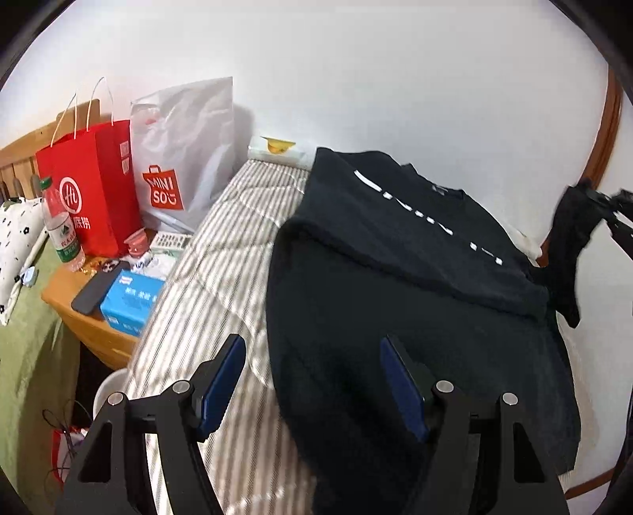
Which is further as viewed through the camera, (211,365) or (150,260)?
(150,260)

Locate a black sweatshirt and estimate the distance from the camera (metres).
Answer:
[396, 285], 0.274 metres

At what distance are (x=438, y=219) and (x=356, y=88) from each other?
0.313 metres

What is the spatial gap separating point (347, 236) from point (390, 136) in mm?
310

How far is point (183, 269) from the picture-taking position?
0.228 m

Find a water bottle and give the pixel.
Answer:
(59, 222)

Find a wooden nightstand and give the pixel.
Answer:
[67, 293]

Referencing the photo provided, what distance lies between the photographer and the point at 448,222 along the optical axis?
17.20 inches

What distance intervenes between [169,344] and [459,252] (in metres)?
0.440

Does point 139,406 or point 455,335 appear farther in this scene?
point 455,335

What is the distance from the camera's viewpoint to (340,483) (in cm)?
12.2

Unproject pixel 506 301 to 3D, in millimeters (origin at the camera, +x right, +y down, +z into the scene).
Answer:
(329, 44, 317)

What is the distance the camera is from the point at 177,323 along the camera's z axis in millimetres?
186

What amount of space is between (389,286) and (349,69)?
1.387ft

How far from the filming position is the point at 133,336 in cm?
30.2

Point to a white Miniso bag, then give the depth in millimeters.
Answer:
(186,159), 361 millimeters

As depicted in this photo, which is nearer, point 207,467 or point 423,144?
point 207,467

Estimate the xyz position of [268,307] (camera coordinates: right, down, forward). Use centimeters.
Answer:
(-4.0, 2.9, 21.1)

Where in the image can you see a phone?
(97,293)

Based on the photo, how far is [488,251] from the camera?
429 mm

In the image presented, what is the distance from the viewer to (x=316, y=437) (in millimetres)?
146

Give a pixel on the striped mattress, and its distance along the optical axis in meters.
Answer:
(222, 254), 0.255 meters

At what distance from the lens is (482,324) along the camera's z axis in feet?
0.869
